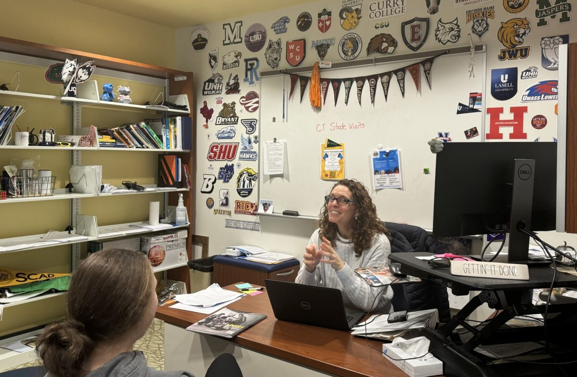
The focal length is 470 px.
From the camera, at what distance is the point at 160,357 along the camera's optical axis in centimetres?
338

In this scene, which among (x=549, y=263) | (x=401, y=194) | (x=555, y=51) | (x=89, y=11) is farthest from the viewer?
(x=89, y=11)

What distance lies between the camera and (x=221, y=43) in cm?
439

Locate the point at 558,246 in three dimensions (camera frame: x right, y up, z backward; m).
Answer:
(1.59, -0.34, -2.75)

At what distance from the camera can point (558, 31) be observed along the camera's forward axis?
284 cm

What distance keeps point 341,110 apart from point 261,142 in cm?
82

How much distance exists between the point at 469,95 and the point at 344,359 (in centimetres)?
223

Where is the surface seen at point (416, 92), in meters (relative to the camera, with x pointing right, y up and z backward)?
(0.91, 0.69, -3.34)

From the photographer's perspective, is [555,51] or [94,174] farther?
[94,174]

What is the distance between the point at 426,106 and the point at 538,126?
0.73 metres

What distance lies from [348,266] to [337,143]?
5.61 feet

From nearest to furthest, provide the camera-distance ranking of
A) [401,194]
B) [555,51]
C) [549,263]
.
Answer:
[549,263] < [555,51] < [401,194]

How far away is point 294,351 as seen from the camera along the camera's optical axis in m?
1.63

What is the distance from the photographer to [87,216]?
3.79 m

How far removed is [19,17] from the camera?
3.57m

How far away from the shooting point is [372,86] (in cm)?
353

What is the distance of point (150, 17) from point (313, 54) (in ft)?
5.40

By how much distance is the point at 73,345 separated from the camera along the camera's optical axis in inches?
43.3

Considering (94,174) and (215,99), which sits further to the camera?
(215,99)

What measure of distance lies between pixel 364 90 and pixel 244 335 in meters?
2.34

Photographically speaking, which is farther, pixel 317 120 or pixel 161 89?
pixel 161 89

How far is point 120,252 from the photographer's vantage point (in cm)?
124

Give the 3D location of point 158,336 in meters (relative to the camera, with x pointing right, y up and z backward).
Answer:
(-1.04, -1.19, -3.77)
